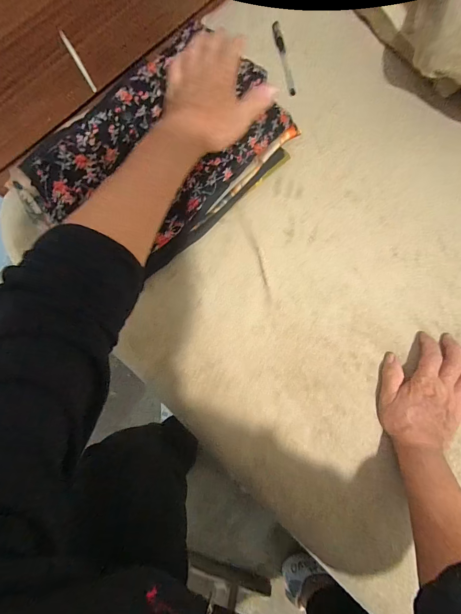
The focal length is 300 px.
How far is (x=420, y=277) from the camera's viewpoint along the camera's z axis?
46.0 centimetres

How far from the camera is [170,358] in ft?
1.41

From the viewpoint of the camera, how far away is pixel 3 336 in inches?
8.94

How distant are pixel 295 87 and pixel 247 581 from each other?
3.366ft

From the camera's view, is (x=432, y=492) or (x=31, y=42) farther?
(x=31, y=42)

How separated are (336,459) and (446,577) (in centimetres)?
14.8

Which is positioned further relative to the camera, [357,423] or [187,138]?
[357,423]

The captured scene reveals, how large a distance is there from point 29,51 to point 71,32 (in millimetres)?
61

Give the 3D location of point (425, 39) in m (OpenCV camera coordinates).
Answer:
(0.269, -0.370, 0.417)

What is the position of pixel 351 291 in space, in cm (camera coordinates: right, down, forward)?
(18.2, -2.3, 45.7)

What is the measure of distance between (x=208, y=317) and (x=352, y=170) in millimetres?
328

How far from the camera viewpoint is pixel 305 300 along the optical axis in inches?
17.74

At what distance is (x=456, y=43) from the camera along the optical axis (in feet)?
1.28

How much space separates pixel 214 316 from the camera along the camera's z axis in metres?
0.44

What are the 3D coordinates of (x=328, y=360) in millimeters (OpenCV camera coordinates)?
(142, 78, 439)

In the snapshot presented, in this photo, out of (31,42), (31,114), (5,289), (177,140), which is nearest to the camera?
(5,289)

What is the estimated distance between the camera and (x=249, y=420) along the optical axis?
0.42m

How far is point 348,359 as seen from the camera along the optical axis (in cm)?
44.0

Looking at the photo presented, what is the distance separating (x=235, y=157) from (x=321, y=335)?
0.921 feet

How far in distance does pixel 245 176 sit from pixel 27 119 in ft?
1.07

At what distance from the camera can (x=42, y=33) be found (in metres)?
0.38

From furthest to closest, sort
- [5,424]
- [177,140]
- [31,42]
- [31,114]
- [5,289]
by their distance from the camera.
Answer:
[31,114], [31,42], [177,140], [5,289], [5,424]

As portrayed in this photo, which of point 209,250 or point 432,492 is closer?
point 432,492
